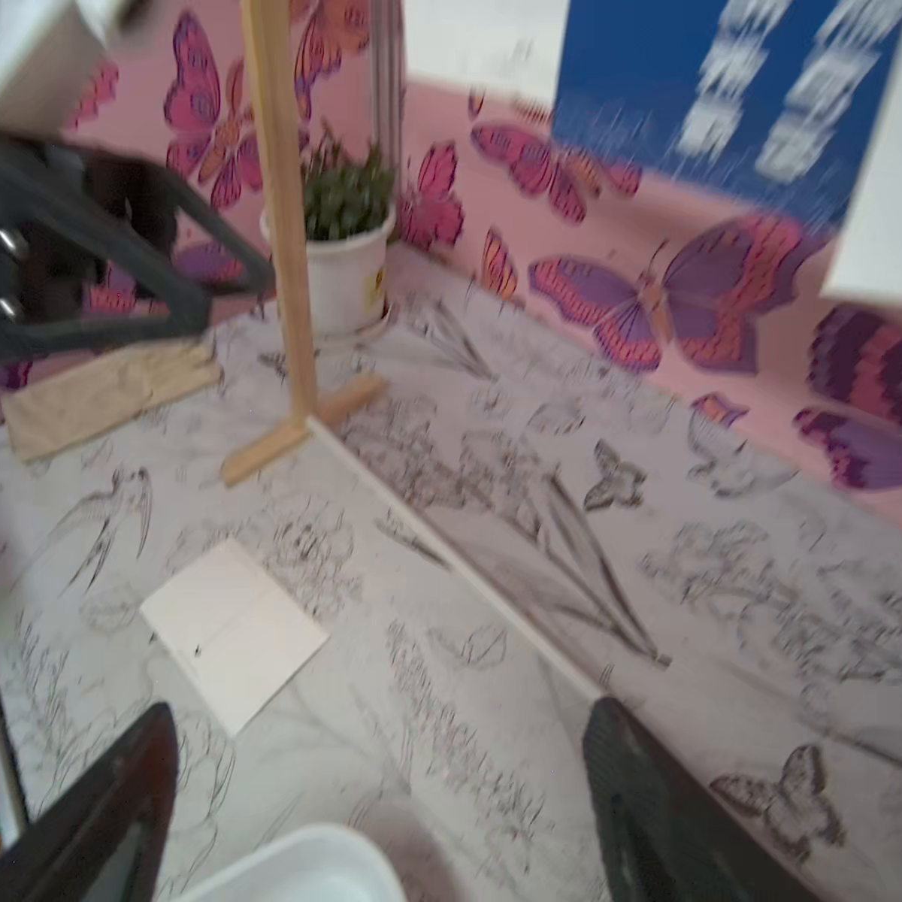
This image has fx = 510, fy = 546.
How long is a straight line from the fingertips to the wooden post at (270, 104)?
I estimate 36.7 cm.
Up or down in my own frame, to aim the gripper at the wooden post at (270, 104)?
Go up.
